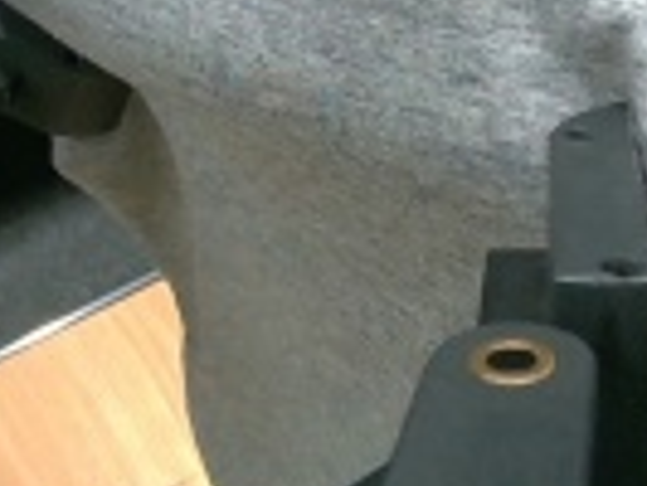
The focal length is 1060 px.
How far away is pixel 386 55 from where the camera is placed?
140 millimetres

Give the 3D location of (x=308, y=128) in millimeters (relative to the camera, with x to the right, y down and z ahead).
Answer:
(-2, -17, 158)

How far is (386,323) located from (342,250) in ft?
0.045

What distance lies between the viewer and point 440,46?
133 mm

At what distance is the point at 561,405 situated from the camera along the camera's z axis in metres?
0.066

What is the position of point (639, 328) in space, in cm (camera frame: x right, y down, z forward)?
(2.3, 0.7, 7.7)

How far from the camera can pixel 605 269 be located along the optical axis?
79 millimetres

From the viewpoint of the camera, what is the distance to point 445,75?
13.2cm

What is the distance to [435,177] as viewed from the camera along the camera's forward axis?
0.140 metres

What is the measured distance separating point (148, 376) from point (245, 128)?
481 mm

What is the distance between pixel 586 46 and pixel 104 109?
0.428ft

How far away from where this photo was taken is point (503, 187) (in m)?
0.128

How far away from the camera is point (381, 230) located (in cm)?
16.1

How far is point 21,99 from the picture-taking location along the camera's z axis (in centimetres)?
22.3

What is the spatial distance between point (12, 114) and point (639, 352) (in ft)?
0.570

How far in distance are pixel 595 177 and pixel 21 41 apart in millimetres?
148

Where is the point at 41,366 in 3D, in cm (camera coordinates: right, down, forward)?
(-15.3, 6.8, 66.0)
